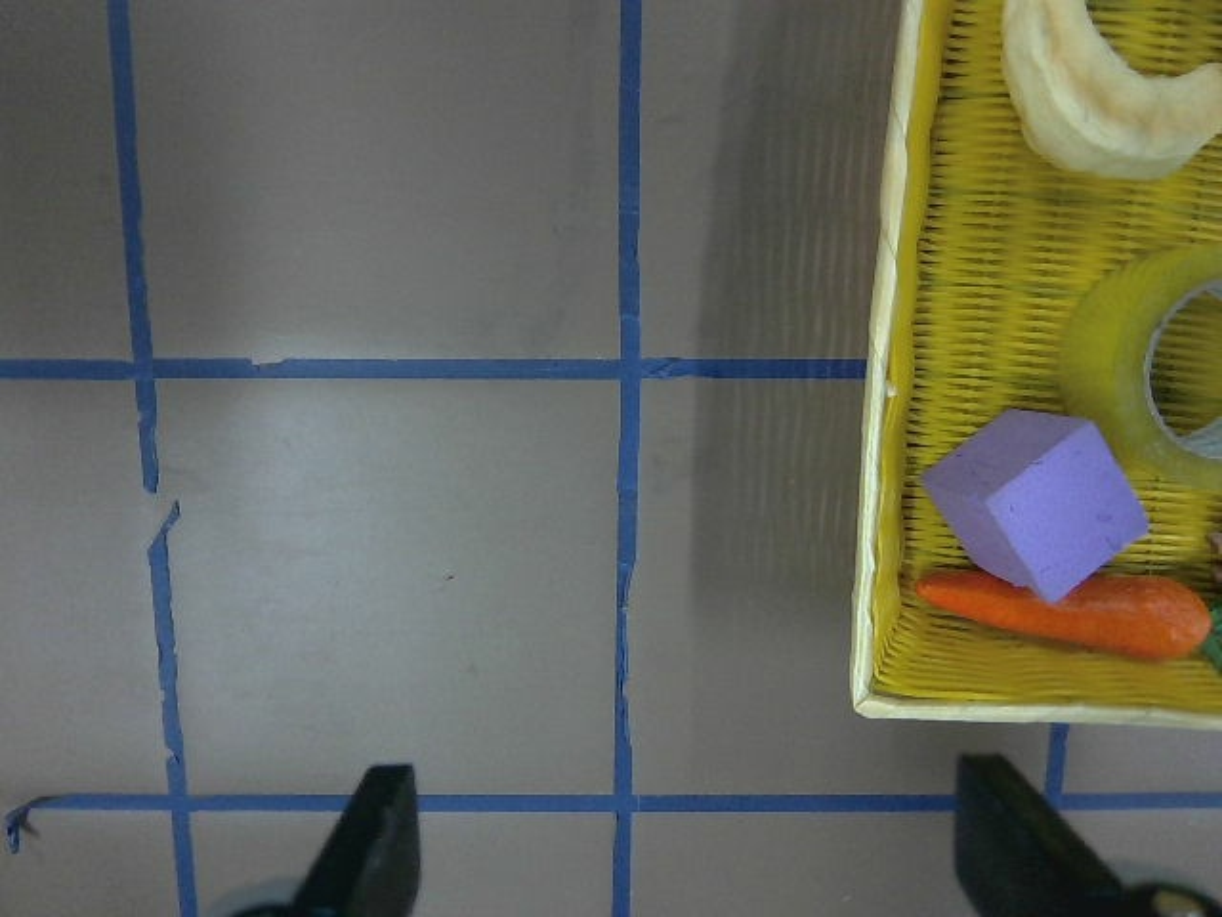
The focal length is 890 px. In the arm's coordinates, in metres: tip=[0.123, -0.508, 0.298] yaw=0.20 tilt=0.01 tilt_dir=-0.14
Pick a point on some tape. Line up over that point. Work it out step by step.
Tape: pixel (1114, 333)
Going straight down, the gripper lands at: (635, 510)
Offset right in the image ~ 0.214 m
Offset up in the image ~ 0.084 m
Image right, in the arm's axes = (cos(yaw), sin(yaw)) = (cos(0.20), sin(0.20)) = (0.980, 0.199)
Image up, in the arm's axes = (-sin(yaw), cos(yaw)) = (-0.199, 0.980)
Move = offset right * image right + offset up * image up = 0.214 * (0.980, 0.199) + 0.084 * (-0.199, 0.980) = (0.193, 0.125) m
Target = tip + move = (0.123, -0.508) + (0.193, 0.125) = (0.316, -0.383) m
Length of the move = sqrt(0.193**2 + 0.125**2) = 0.230 m
Lined up before moving (within 0.02 m)? 0.230 >= 0.02, so no
